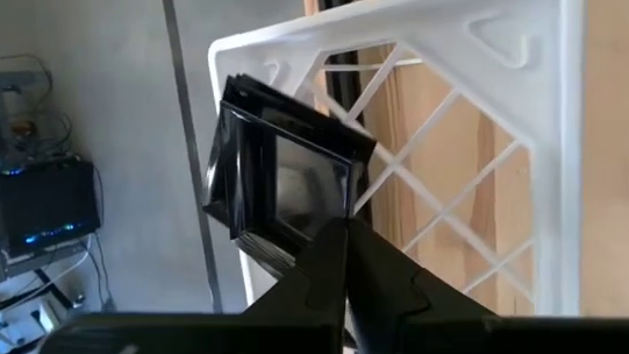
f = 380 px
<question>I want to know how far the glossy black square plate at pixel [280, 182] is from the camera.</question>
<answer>12.4cm.</answer>
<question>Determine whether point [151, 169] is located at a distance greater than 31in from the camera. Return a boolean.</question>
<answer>True</answer>
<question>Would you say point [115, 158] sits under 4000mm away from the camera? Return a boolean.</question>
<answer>True</answer>
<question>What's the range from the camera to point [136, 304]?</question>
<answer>236.1cm.</answer>
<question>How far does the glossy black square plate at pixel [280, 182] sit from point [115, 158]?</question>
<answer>226.8cm.</answer>
